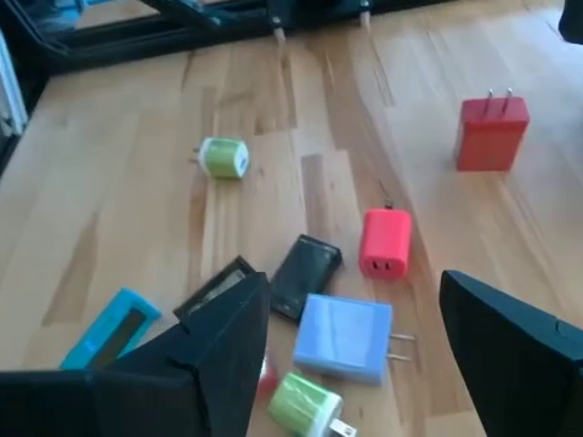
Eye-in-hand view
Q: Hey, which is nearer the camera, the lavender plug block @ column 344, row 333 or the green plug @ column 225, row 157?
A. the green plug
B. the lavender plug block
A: B.
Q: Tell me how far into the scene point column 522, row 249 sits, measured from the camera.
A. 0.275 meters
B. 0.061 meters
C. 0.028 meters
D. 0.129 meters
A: A.
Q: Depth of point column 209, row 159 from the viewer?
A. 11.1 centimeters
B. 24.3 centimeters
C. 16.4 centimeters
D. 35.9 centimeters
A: D.
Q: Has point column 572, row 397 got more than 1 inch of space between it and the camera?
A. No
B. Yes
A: B.
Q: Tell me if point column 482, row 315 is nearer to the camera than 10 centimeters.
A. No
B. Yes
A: B.
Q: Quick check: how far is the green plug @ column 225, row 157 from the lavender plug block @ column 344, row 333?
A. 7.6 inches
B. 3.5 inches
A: A.
